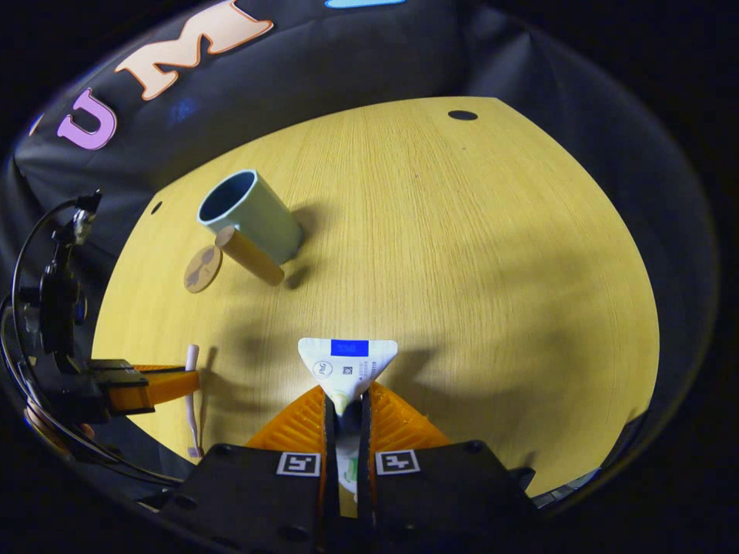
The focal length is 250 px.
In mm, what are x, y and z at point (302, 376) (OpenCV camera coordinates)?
(-59, 102, 202)

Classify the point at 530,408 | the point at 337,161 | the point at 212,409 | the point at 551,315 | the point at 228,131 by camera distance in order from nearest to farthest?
the point at 530,408
the point at 551,315
the point at 212,409
the point at 337,161
the point at 228,131

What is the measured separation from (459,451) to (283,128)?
67.5 centimetres

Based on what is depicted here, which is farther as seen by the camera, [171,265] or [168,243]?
[168,243]

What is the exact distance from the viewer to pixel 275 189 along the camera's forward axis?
34.8 centimetres

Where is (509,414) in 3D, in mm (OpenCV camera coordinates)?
(114, 120, 144)

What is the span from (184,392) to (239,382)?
69 mm

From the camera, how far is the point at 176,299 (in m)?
0.298

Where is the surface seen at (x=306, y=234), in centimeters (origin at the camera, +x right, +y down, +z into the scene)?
(-7.2, -5.7, 28.0)

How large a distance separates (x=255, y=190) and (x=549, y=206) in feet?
1.014

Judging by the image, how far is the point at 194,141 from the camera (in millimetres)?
432

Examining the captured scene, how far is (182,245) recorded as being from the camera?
0.361m

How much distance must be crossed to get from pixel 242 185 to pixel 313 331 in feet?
0.647

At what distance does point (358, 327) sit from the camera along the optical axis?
21.1 cm

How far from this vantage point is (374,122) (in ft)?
1.250

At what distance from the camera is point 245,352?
0.227 meters

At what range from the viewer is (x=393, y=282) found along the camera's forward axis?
0.223 metres

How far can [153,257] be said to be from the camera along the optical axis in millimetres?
386

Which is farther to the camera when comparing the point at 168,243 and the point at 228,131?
the point at 228,131

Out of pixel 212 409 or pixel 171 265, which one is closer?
pixel 212 409

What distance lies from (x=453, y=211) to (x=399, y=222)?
6.0cm

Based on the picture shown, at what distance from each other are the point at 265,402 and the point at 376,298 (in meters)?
0.159

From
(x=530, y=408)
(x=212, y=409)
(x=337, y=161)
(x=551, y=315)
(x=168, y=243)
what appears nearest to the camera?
(x=530, y=408)
